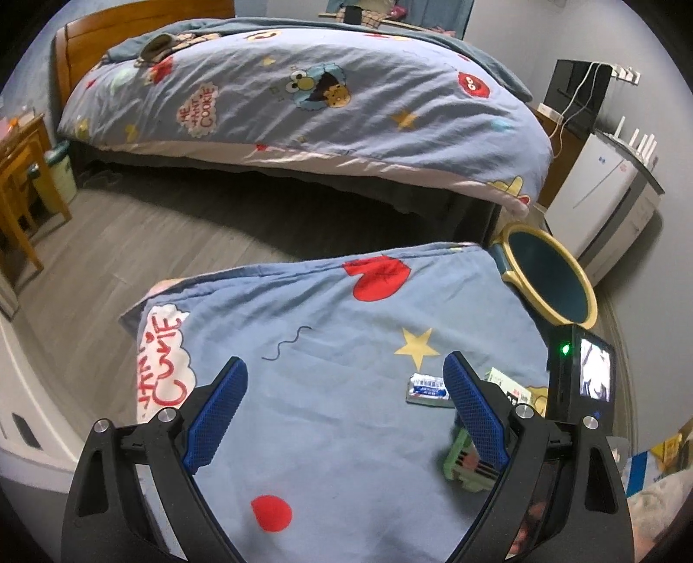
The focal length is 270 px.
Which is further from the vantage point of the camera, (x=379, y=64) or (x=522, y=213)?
(x=379, y=64)

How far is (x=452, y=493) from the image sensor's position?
7.47 inches

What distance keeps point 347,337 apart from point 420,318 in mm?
94

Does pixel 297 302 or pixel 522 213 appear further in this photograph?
pixel 522 213

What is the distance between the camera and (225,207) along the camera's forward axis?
73.3cm

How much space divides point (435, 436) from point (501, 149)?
0.43 m

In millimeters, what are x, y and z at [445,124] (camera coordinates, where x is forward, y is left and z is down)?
(398, -181, -295)

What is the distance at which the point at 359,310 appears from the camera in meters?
0.30

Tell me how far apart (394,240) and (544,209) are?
115.0 cm

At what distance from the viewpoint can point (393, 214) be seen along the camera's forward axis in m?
0.82

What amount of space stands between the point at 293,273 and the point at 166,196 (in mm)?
767

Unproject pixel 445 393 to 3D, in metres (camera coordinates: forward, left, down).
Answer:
(0.251, -0.104, 0.112)

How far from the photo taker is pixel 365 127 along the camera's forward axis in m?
0.46

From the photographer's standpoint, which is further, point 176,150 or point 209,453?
point 176,150

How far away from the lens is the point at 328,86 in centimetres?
43.9

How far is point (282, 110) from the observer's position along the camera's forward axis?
481 mm

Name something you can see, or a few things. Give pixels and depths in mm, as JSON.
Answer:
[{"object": "small foil wrapper", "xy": [427, 388], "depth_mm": 253}, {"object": "yellow-rimmed bin", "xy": [550, 277], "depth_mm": 486}, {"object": "cartoon-print cloth", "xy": [329, 347], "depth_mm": 275}]

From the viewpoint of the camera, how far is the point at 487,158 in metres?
0.36
